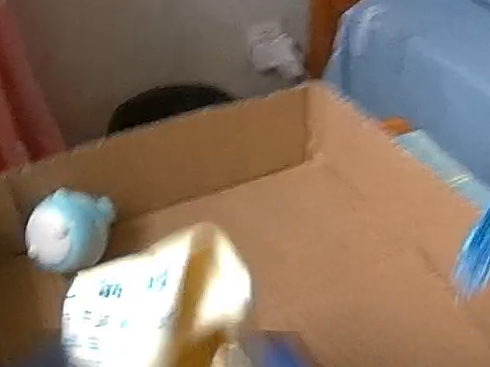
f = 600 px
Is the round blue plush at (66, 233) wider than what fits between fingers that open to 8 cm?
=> No.
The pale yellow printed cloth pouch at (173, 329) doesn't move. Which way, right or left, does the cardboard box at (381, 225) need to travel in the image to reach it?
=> Left.
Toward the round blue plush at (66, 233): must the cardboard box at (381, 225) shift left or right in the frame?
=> Left.
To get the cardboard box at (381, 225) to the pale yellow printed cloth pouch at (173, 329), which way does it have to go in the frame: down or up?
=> Down.
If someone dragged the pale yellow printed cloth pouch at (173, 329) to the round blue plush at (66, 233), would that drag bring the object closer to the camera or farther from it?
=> Farther.
